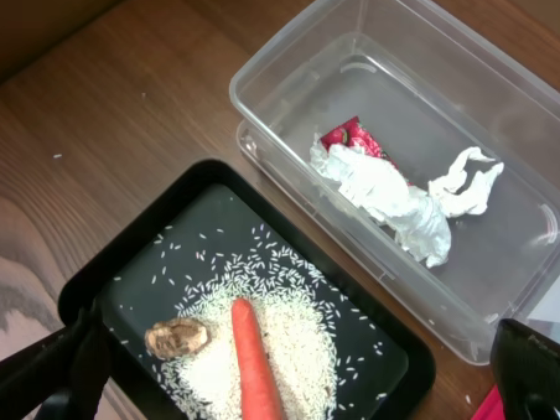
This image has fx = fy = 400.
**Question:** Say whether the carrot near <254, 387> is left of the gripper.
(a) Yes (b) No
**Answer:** a

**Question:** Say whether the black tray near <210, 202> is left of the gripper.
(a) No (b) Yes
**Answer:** b

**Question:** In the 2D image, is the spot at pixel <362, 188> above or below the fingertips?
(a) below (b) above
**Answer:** b

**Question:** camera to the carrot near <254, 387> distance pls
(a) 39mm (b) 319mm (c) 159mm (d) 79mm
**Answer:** b

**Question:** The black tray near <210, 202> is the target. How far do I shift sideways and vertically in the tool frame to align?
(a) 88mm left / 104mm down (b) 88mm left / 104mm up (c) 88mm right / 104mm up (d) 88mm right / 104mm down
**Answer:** a

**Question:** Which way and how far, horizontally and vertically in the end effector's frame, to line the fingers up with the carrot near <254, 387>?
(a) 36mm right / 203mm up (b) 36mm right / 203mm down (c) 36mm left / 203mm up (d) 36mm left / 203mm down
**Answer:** d

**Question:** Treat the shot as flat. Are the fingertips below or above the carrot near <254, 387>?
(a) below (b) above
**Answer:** b

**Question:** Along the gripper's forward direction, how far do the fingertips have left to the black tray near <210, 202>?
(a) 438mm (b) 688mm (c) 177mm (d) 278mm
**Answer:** d

